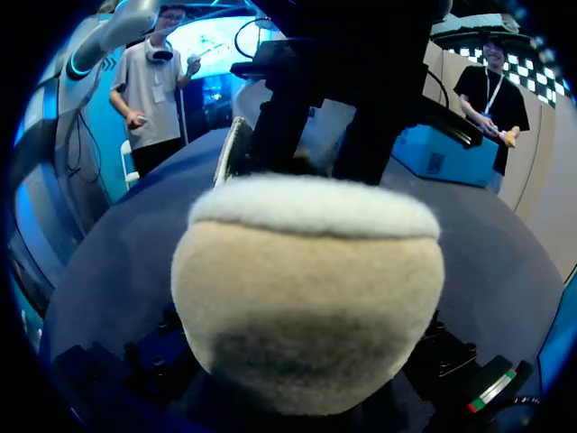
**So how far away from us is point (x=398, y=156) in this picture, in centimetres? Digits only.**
41.0

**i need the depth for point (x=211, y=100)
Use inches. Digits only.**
62.5

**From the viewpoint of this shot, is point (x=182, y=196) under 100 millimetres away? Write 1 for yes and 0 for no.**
0

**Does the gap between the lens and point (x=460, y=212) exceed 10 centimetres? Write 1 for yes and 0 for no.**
1

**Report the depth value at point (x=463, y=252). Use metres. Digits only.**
0.170

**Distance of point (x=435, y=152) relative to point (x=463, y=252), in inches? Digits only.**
9.5

